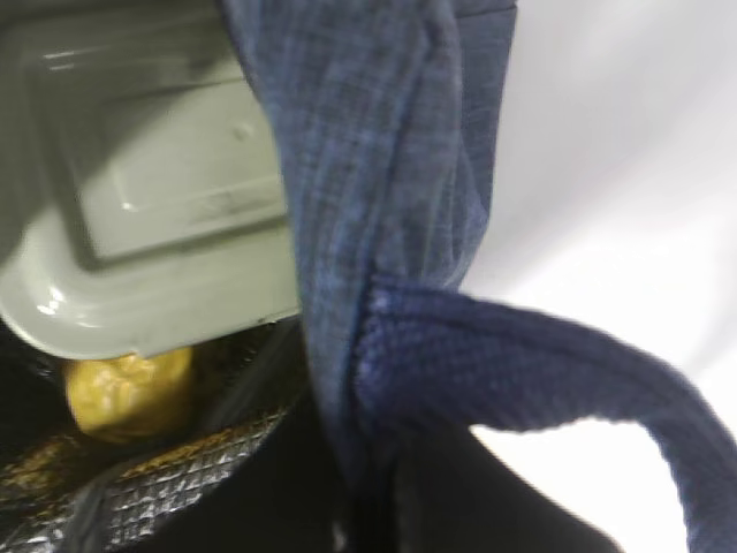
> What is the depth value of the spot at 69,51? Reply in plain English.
0.140 meters or so.
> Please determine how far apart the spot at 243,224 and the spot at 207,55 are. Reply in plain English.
0.045 meters
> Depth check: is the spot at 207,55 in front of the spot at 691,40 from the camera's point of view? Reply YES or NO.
YES.
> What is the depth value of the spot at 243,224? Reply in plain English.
About 0.154 meters from the camera.
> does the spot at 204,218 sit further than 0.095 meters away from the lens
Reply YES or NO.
YES.
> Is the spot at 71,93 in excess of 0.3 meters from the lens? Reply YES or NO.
NO.
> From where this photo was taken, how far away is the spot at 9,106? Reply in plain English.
About 0.136 meters from the camera.
